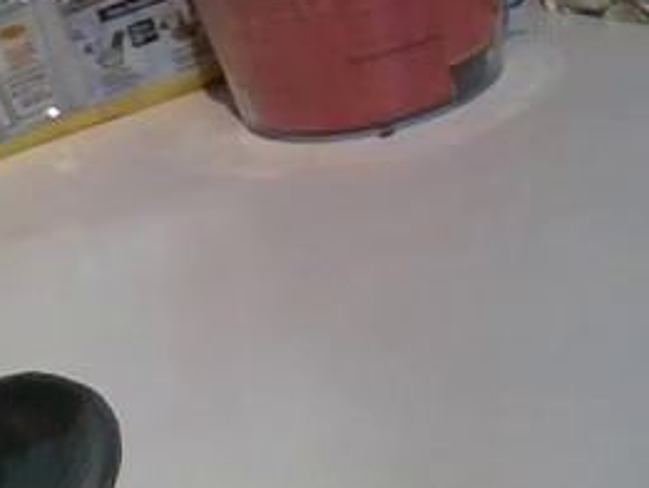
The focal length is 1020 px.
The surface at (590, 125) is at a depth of 0.327 meters.
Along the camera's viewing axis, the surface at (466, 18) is 0.356 meters out.
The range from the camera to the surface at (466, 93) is 0.366 meters.
